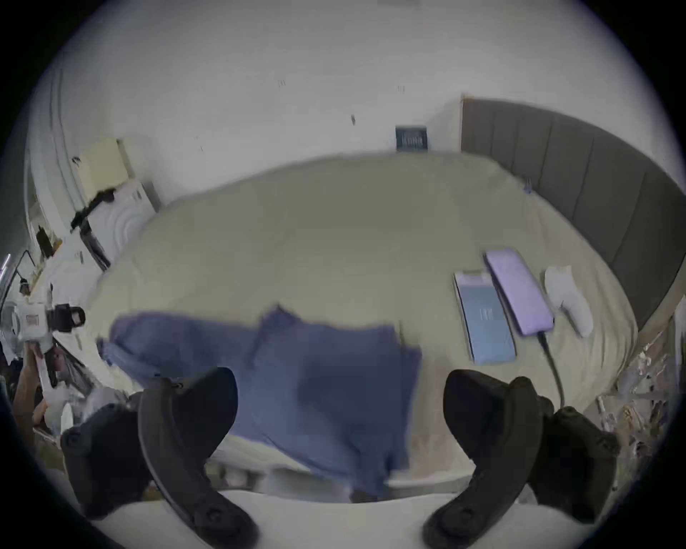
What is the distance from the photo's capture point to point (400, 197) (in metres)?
0.472

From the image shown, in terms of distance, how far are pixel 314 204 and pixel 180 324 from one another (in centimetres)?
42.2

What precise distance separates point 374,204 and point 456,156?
0.570m

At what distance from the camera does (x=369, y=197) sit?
1.620 ft

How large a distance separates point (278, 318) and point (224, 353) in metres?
0.098

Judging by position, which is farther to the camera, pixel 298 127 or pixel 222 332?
pixel 298 127

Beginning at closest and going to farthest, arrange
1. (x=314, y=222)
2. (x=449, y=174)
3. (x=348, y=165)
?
(x=314, y=222) < (x=449, y=174) < (x=348, y=165)

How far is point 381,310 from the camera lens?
0.898ft

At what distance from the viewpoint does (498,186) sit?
0.432m

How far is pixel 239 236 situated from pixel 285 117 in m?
0.845

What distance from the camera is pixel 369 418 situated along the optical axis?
17.7 cm

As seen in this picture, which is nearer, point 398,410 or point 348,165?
point 398,410

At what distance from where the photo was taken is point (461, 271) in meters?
0.294

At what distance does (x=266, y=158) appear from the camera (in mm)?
1021

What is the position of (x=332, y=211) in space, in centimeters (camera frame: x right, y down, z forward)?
(-2.6, -15.4, 47.5)

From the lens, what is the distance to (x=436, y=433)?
0.156 m

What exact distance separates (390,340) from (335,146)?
3.565 ft

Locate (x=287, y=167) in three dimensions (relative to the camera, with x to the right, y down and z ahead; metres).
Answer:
(-0.282, -0.540, 0.910)

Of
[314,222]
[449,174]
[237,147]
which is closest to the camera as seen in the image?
[314,222]

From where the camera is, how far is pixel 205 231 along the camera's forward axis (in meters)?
0.541

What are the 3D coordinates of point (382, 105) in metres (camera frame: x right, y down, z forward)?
(0.207, -0.881, 0.802)

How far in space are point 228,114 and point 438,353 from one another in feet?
4.615

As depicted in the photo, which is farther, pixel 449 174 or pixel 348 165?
pixel 348 165
